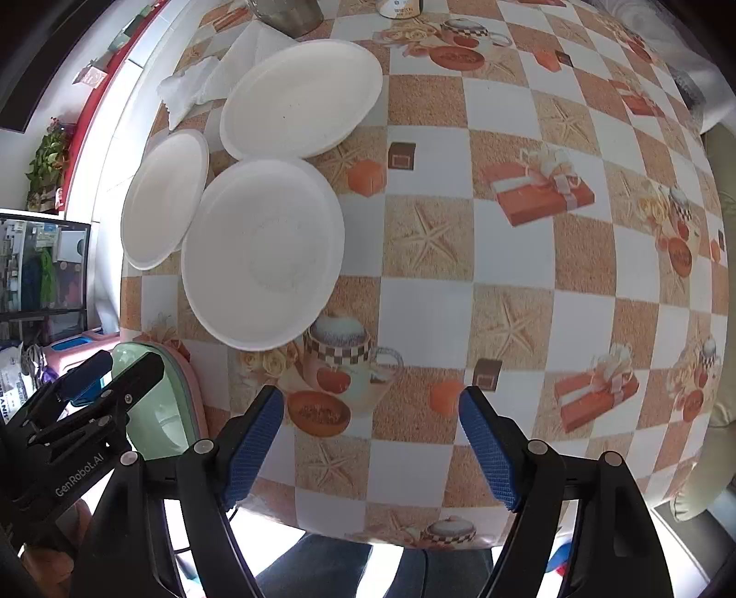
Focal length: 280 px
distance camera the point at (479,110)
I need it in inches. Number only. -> 7.4
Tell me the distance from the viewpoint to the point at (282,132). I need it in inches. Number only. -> 8.2
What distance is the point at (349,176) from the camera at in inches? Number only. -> 8.1
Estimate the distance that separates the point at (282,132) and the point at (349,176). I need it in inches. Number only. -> 3.2
